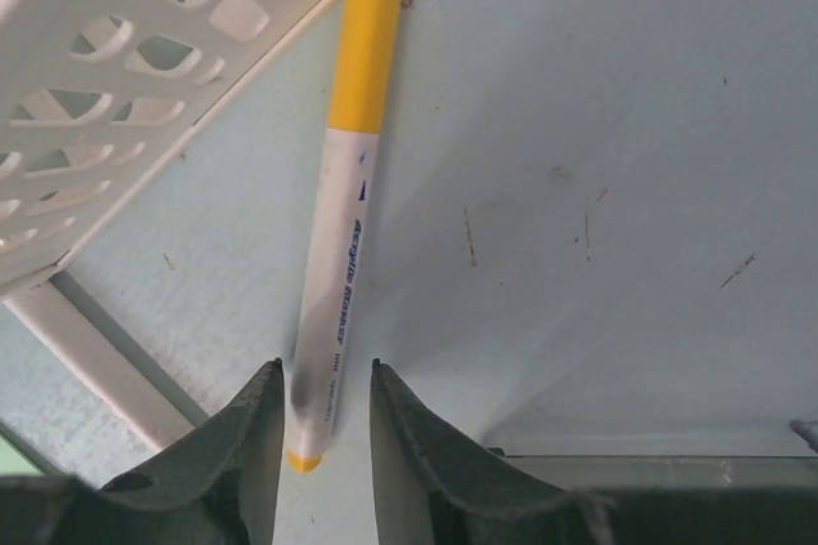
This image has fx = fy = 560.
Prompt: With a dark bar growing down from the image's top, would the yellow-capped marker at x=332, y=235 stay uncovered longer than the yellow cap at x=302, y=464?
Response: No

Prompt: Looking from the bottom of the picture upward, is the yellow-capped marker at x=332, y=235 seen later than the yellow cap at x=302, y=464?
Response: Yes

